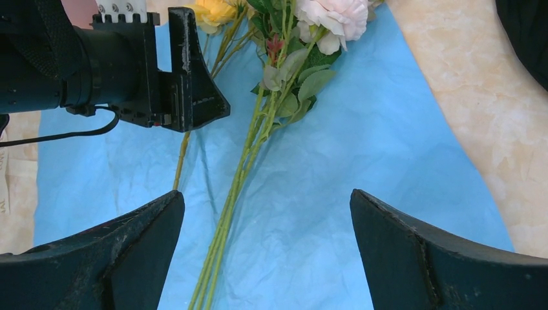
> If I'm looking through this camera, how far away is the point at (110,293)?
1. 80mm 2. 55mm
1. 80mm
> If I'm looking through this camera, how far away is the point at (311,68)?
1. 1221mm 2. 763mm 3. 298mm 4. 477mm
3. 298mm
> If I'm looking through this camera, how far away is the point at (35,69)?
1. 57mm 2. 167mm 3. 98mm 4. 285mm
2. 167mm
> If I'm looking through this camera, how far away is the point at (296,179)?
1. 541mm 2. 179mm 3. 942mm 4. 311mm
4. 311mm
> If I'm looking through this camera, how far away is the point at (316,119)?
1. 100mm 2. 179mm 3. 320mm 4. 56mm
3. 320mm
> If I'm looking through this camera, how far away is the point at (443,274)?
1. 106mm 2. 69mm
2. 69mm
